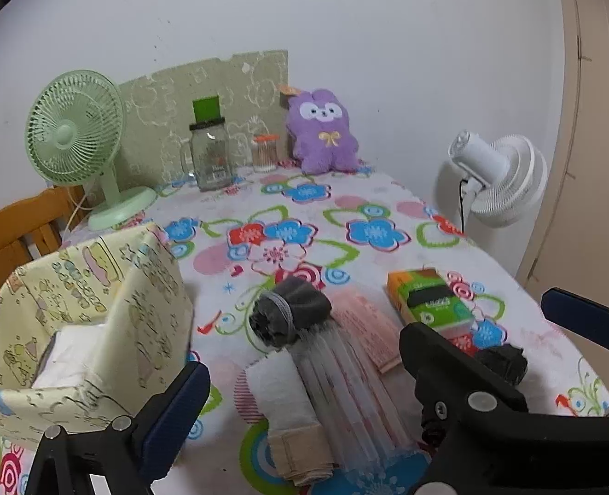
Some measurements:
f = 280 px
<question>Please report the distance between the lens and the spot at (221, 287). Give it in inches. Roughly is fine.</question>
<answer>About 11 in.</answer>
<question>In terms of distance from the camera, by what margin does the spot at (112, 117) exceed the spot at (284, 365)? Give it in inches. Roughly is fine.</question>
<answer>Something like 7 in.</answer>
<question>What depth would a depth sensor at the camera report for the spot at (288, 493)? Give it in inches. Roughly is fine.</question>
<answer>About 5 in from the camera.</answer>
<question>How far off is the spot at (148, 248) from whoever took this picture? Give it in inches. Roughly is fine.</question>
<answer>Approximately 7 in.</answer>
